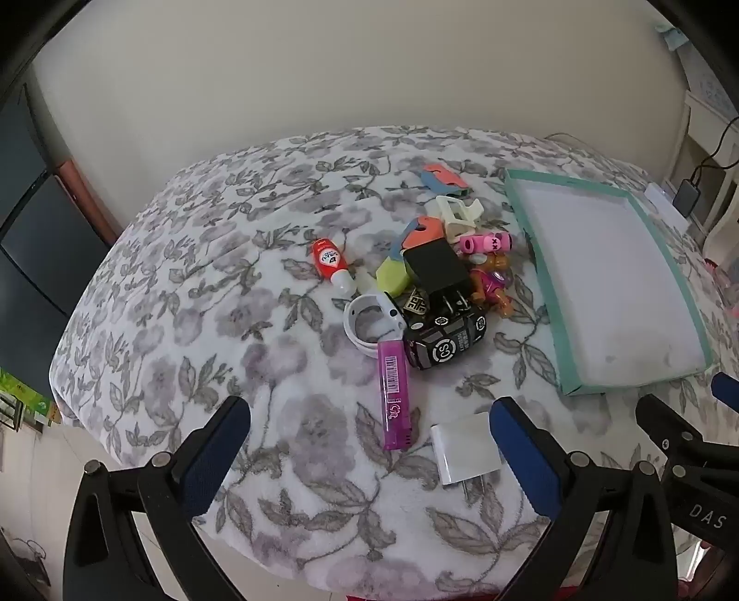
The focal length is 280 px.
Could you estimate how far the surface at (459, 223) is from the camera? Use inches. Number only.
10.5

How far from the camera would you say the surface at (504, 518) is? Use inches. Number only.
5.8

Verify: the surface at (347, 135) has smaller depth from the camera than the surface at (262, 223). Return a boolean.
False

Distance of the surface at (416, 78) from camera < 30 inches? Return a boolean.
True

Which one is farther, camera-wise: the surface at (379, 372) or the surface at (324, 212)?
surface at (324, 212)

